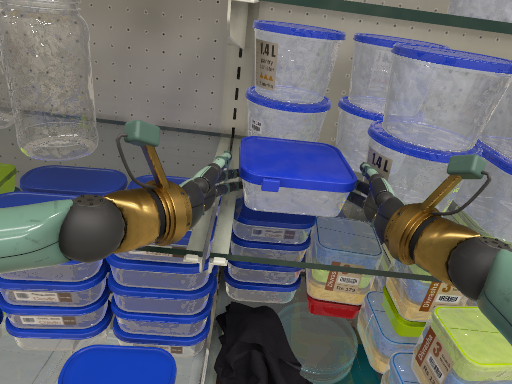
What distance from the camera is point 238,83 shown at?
70.6 cm

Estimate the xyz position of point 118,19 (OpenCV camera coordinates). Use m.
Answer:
(-0.249, -0.312, 0.659)

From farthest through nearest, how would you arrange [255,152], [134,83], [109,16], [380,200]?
1. [134,83]
2. [109,16]
3. [255,152]
4. [380,200]

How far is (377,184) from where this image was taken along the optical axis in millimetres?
426

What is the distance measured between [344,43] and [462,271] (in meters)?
0.50

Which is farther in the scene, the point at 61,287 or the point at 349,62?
the point at 349,62

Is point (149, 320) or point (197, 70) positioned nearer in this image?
point (149, 320)

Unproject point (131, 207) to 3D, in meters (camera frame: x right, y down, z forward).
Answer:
(-0.107, 0.013, 0.312)

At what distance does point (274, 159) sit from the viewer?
502mm

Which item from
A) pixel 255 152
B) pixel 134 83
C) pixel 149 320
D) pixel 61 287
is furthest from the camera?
pixel 134 83

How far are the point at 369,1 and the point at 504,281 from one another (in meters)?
0.55

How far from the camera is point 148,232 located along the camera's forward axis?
32.5 centimetres

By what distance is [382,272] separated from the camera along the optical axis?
40.8cm

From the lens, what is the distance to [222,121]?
74.2cm

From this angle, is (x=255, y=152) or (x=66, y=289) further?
(x=66, y=289)

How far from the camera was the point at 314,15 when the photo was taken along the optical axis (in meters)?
0.65

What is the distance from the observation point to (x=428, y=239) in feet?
1.11

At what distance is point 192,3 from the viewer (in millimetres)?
645

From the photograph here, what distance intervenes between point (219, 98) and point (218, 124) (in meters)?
0.05

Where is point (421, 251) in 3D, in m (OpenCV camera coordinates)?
(0.156, 0.056, 0.342)

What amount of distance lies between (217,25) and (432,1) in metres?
0.38

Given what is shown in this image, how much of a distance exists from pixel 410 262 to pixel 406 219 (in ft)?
0.16

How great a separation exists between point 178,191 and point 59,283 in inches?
14.20
